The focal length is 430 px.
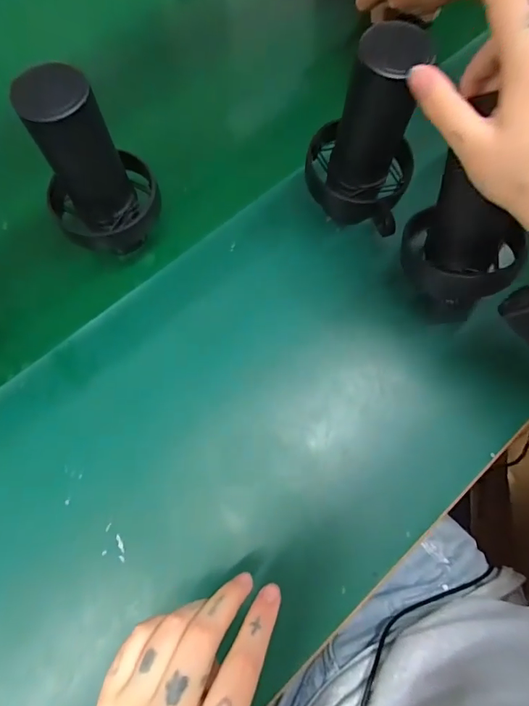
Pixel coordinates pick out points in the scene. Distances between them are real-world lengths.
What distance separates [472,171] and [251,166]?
766 millimetres

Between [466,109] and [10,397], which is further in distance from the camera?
[10,397]

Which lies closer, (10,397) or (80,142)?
(80,142)

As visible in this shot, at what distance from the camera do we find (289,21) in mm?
798

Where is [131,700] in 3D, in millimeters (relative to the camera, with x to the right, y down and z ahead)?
(-67, 174, 215)

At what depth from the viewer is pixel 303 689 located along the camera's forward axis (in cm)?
37.8

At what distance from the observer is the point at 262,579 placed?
35.8 centimetres

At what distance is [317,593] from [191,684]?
0.17 meters

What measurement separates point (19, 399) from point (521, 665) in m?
0.43

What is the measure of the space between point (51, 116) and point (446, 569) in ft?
1.67

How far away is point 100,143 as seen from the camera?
1.133 feet

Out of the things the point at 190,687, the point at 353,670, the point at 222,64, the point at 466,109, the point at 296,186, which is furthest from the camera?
the point at 222,64

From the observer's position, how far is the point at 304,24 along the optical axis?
2.635 feet

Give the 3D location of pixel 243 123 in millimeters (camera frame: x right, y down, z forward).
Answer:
(-44, -486, 909)

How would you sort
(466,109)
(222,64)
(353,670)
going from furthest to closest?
1. (222,64)
2. (353,670)
3. (466,109)

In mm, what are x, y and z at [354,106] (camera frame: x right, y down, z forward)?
(72, -196, 341)

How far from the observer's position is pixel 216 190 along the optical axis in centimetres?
96.6

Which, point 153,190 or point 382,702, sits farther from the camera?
point 153,190

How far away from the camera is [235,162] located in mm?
945

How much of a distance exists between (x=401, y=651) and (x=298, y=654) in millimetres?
82

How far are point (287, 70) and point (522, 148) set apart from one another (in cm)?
75.5

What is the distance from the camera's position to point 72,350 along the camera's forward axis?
16.24 inches

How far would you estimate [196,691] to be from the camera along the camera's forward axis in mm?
209
